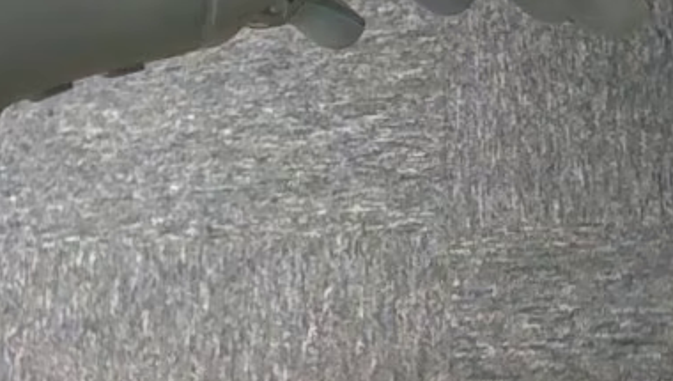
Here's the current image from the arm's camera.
Camera-to-spot at pixel [539, 277] range?
The spot at pixel [539, 277] has a depth from the camera of 63.7 cm.
Which is closer to the camera if you compare the spot at pixel [73, 303] and the spot at pixel [601, 270]?
Between the spot at pixel [73, 303] and the spot at pixel [601, 270], the lens is nearest to the spot at pixel [601, 270].
Depth of the spot at pixel [123, 296] from the viewer?
As far as I can tell, the spot at pixel [123, 296] is 76.3 cm from the camera.
